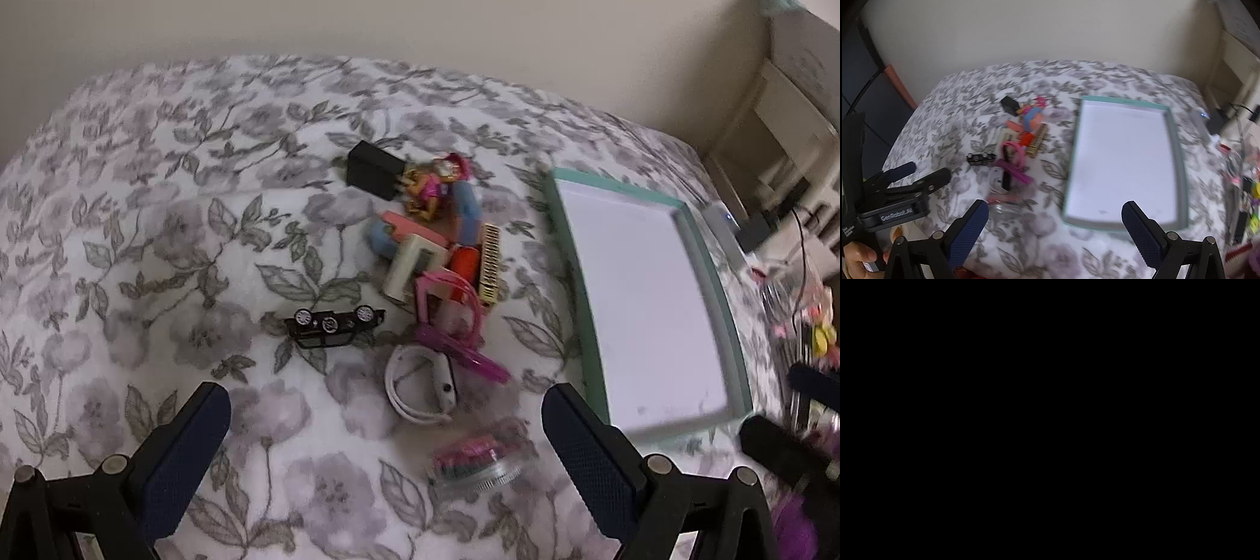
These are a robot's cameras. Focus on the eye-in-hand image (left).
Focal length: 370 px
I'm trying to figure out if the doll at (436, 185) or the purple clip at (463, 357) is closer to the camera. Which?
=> the purple clip
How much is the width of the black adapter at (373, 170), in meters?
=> around 0.056 meters
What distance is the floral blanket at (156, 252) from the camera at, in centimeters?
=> around 30.3 centimeters
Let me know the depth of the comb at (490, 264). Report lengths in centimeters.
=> around 30.1 centimeters
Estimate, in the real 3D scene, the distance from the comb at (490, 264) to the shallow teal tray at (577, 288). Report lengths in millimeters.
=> around 85 millimeters
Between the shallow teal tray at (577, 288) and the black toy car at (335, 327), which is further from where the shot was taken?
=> the shallow teal tray
